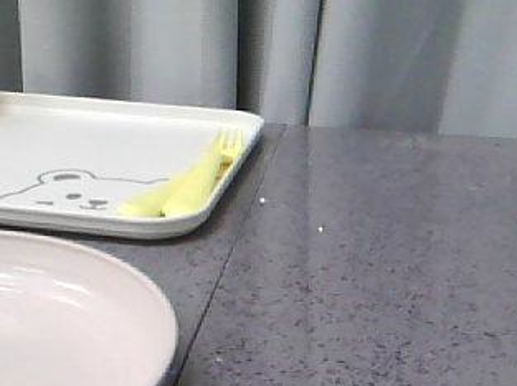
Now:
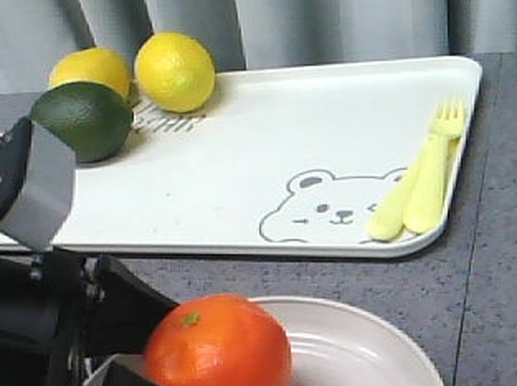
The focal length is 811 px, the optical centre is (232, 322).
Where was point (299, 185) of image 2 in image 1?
[52, 178]
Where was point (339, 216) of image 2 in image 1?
[91, 204]
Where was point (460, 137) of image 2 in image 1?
[233, 161]
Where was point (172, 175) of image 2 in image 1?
out of view
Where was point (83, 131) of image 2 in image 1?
out of view
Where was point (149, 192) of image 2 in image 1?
out of view
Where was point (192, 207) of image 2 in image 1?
out of view
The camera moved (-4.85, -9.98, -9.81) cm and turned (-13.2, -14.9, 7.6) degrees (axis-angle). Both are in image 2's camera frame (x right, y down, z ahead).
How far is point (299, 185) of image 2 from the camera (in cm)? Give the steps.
Same point in image 1: (52, 178)
Lens distortion: small
Without the rotation = (52, 178) rotated by (13.2, 14.9, -7.6) degrees = (230, -8)
Disparity in y = -8 - 185 = -193 px
Pixels from centre = -8 - 322 = -330 px
Depth = (focal length · move down - pixels from centre · move ahead) / disparity = (811 · (-9.98) - (-330) · (-9.81)) / (-193) = (-8093.78 - 3237.3) / (-193) = -11331.08 / (-193) = 58.7 cm
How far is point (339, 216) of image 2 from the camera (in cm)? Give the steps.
Same point in image 1: (91, 204)
Lens distortion: small
Without the rotation = (91, 204) rotated by (13.2, 14.9, -7.6) degrees = (274, 12)
Disparity in y = 12 - 216 = -204 px
Pixels from centre = 12 - 322 = -310 px
Depth = (focal length · move down - pixels from centre · move ahead) / disparity = (811 · (-9.98) - (-310) · (-9.81)) / (-204) = (-8093.78 - 3041.1) / (-204) = -11134.88 / (-204) = 54.6 cm
